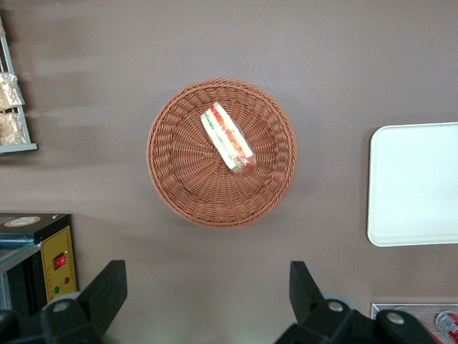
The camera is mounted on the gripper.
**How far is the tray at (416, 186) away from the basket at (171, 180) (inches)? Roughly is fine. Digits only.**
21

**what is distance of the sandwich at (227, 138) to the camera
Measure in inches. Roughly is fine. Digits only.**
19

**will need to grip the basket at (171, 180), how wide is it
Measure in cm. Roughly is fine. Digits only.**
29

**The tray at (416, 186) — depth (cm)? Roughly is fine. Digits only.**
60

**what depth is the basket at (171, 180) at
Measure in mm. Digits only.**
582

